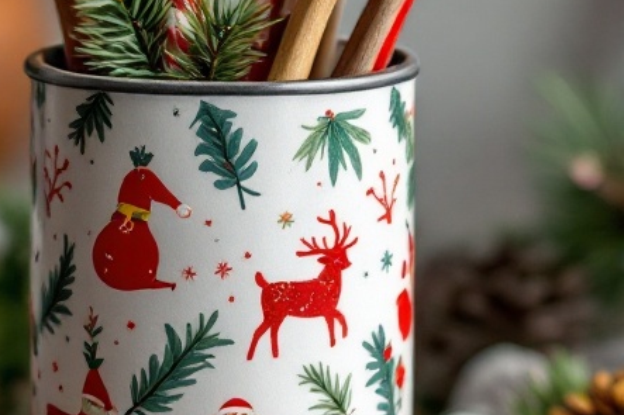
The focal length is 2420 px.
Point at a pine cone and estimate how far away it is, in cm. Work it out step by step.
Location: (495, 308)
Endpoints: (416, 339), (583, 275)
Size in pixels = sqrt((583 - 416)^2 + (339 - 275)^2) = 179 px
Actual size ≈ 8.4 cm
Distance = focal length * actual size / size in pixels = 2420 * 8.4 / 179 = 113.6 cm
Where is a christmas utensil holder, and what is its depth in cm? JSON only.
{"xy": [221, 352], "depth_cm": 69.8}
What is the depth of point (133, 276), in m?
0.702
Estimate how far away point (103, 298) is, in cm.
70.8
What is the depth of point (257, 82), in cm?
69.2
